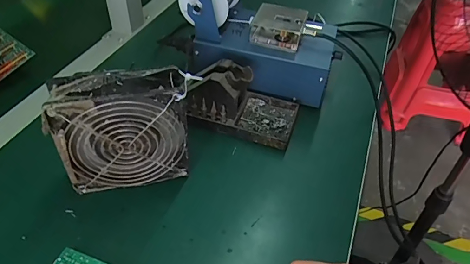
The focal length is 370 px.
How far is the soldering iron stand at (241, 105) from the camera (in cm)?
46.2
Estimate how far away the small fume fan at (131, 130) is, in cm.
37.2
